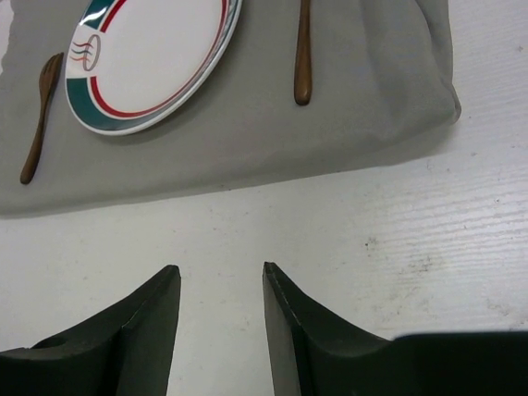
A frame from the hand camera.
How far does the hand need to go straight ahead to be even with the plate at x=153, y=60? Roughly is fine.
Estimated 24 centimeters.

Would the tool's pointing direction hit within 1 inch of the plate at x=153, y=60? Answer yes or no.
No

